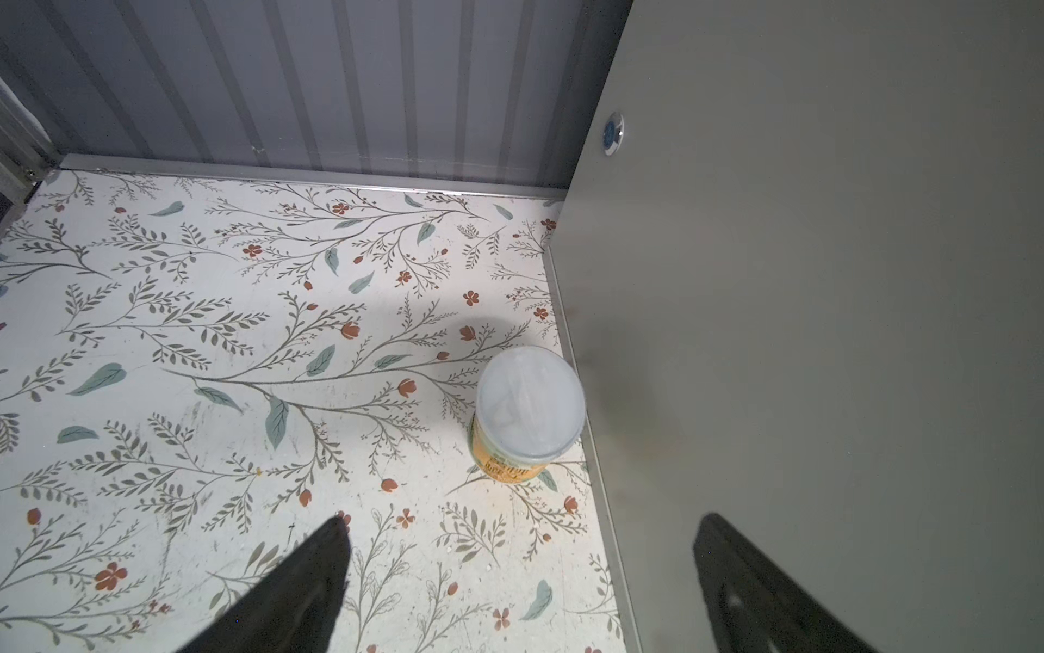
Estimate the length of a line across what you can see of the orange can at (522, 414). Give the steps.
Real size ≈ 7.4 cm
Edge pixels: (474, 407), (584, 423)
Size in the image = √((584 - 474)² + (423 - 407)²) = 111 px
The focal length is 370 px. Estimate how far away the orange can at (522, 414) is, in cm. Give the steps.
Distance = focal length · real size / size in the image = 370 · 7.4 / 111 = 24.7 cm
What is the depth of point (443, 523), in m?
0.28
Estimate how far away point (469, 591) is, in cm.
25.8
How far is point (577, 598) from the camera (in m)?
0.27
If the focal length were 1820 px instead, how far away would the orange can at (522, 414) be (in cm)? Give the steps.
Distance = focal length · real size / size in the image = 1820 · 7.4 / 111 = 121.3 cm
